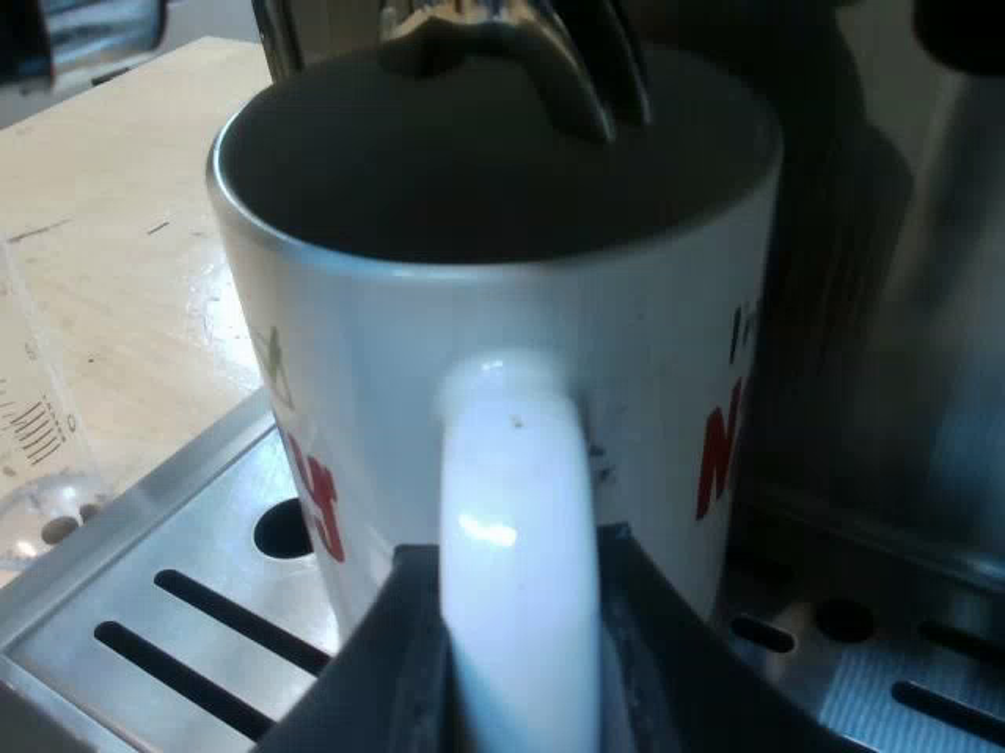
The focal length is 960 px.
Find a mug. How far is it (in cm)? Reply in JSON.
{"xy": [500, 309], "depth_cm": 11.0}
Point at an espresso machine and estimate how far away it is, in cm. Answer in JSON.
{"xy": [853, 636], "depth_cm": 18.2}
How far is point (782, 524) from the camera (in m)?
0.203
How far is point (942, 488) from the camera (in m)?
0.183
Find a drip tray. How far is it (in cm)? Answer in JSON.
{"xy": [173, 628], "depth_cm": 19.5}
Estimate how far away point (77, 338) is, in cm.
38.3
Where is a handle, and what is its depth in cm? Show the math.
Location: (518, 537)
Edge pixels: (440, 552), (595, 552)
Apparent span = 595 − 440 = 155 px
Actual span ≈ 1.6 cm
Distance = focal length × actual span / apparent span = 960 × 1.6 / 155 = 9.9 cm
